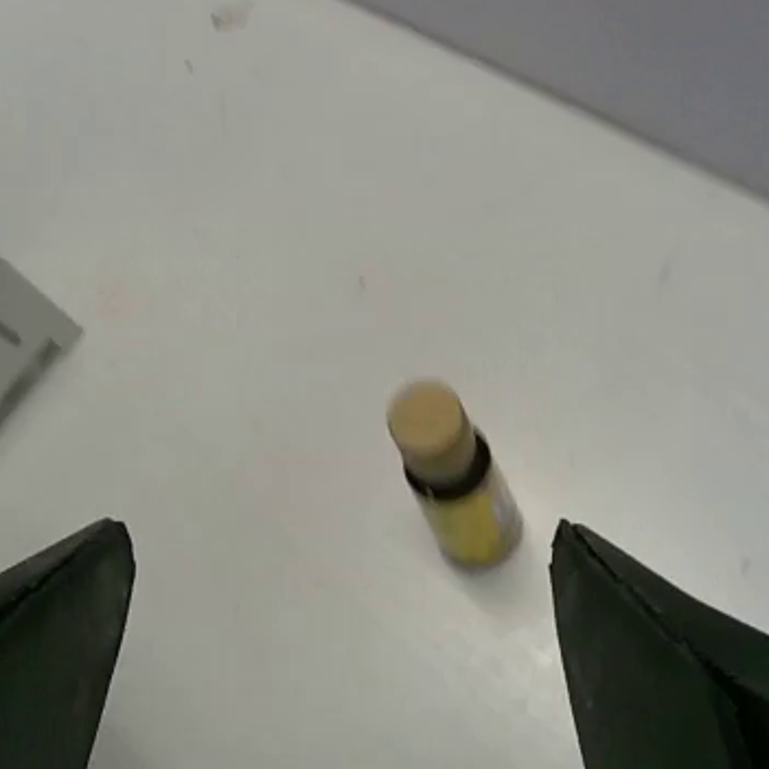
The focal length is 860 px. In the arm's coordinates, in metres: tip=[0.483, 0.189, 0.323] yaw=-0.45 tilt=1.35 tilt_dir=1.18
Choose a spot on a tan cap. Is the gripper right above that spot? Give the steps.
Tan cap: pixel (428, 421)
Going straight down, the gripper lands at: (495, 747)
Error right in the image: about -0.006 m
Error up in the image: about 0.096 m
Image right, in the arm's axes = (cos(yaw), sin(yaw)) = (cos(-0.45), sin(-0.45)) = (0.900, -0.435)
Image up, in the arm's axes = (-sin(yaw), cos(yaw)) = (0.435, 0.900)
Move = error right * image right + error up * image up = -0.006 * (0.900, -0.435) + 0.096 * (0.435, 0.900) = (0.036, 0.089) m
Goal = tip + move = (0.483, 0.189) + (0.036, 0.089) = (0.519, 0.278) m
Distance to move = sqrt(0.036^2 + 0.089^2) = 0.096 m
Lined up (within 0.02 m)? 0.096 >= 0.02, so no
